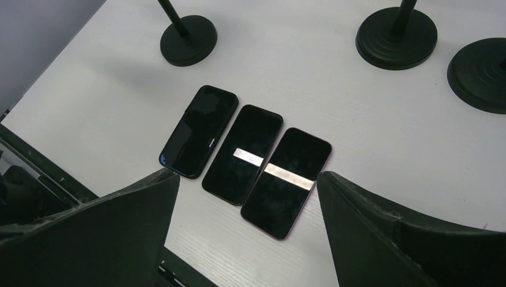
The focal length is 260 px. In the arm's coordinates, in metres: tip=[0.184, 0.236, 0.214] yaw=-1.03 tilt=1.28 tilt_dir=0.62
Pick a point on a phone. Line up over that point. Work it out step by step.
Phone: pixel (194, 139)
Spot straight below the gripper: (284, 216)
Gap right in the image: about -0.134 m
Gap up in the image: about 0.118 m
Image right, in the arm's axes = (cos(yaw), sin(yaw)) = (cos(-1.03), sin(-1.03)) = (0.515, -0.857)
Image up, in the arm's axes = (-sin(yaw), cos(yaw)) = (0.857, 0.515)
Move = gap right * image right + gap up * image up = -0.134 * (0.515, -0.857) + 0.118 * (0.857, 0.515) = (0.032, 0.176) m
New position = tip + move = (0.184, 0.236) + (0.032, 0.176) = (0.216, 0.412) m
Length of the move = sqrt(0.032^2 + 0.176^2) = 0.179 m
Lined up before the move (within 0.02 m)? 0.179 >= 0.02, so no
